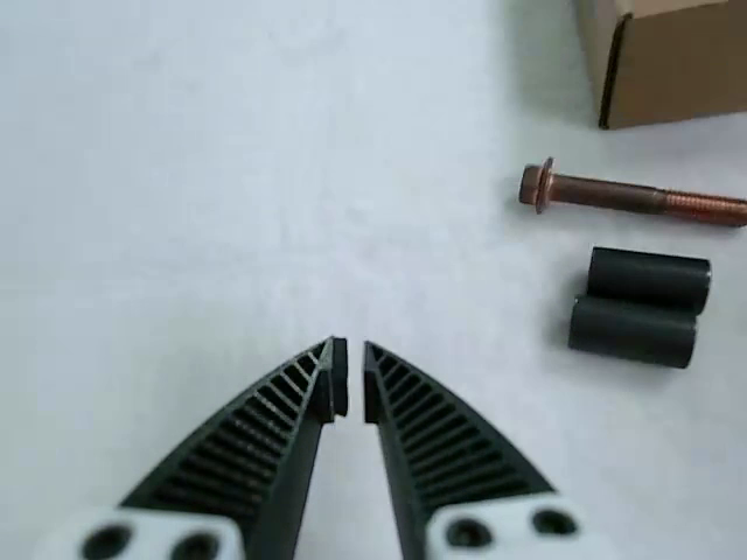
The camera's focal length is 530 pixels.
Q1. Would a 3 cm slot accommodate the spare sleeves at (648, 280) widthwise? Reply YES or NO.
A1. YES

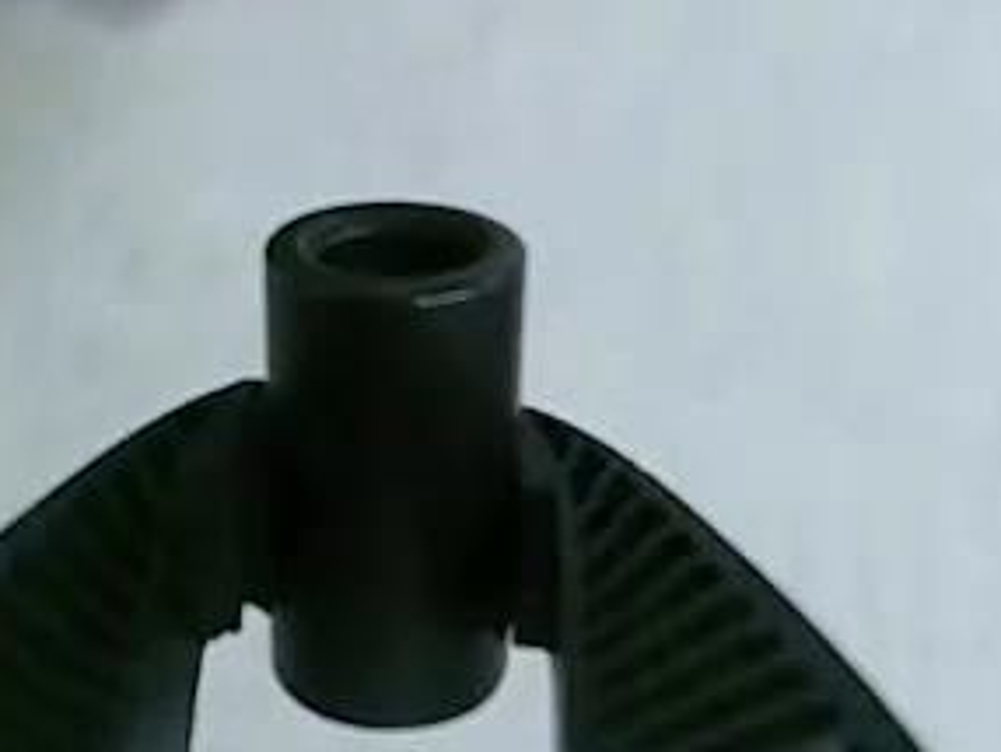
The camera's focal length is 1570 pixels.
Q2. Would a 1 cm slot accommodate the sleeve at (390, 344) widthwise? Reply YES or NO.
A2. NO

